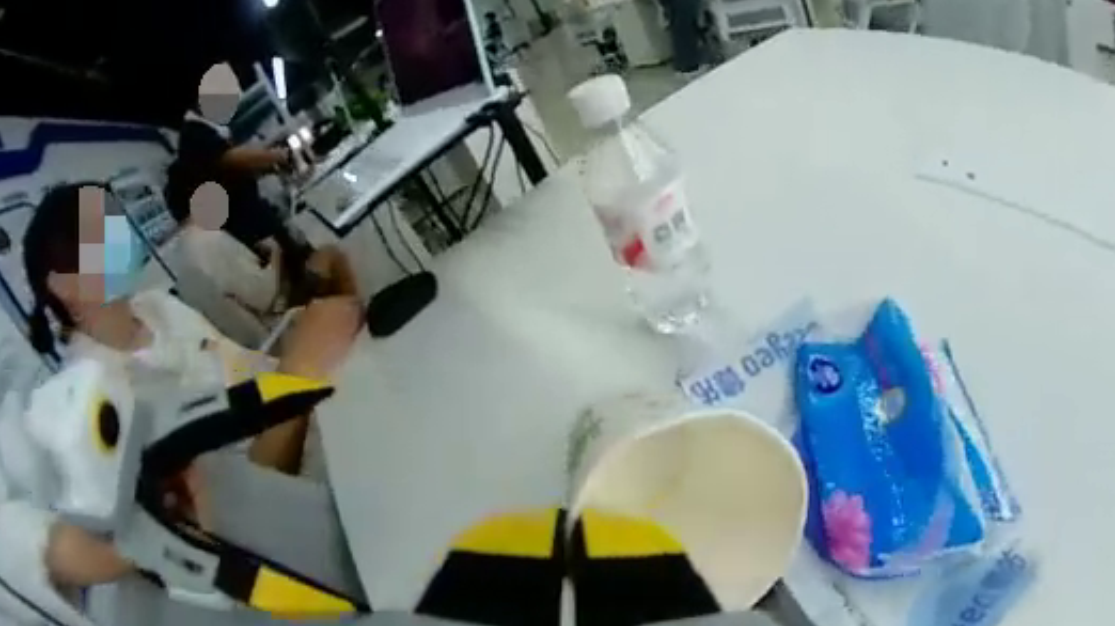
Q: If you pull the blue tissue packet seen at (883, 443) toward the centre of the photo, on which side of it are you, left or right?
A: left
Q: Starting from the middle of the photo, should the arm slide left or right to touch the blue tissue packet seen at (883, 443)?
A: right
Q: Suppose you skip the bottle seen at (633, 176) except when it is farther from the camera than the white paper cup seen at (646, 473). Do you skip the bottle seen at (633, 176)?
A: no
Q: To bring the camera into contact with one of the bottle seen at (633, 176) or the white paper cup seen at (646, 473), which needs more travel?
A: the bottle
